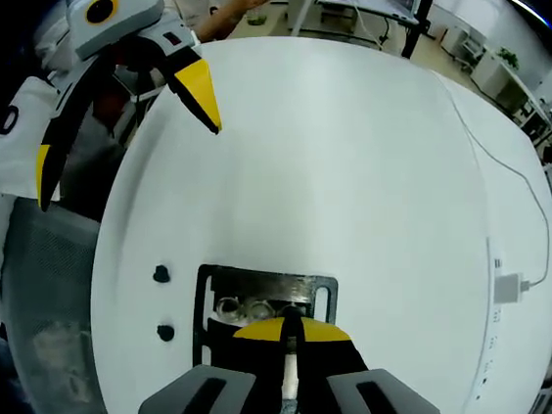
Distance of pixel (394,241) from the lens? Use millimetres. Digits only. 197
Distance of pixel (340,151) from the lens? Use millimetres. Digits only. 239
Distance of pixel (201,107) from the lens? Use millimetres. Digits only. 100
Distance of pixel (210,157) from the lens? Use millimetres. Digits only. 244
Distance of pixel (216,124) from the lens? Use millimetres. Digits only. 104
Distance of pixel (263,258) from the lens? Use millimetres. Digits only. 197
